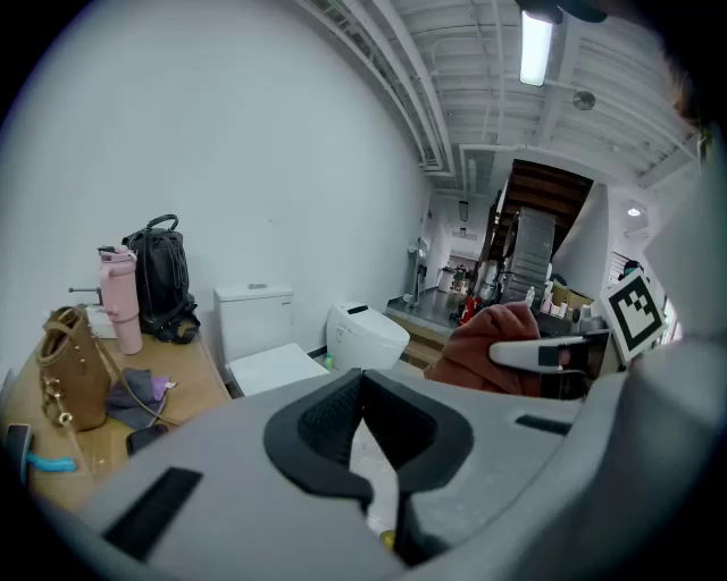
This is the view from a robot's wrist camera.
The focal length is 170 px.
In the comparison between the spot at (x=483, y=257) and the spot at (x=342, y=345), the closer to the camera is the spot at (x=342, y=345).
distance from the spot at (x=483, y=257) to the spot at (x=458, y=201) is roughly 143 centimeters
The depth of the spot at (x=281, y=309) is 79 centimeters.
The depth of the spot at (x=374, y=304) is 208 centimeters.
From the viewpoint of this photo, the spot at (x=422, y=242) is 259 centimeters away.
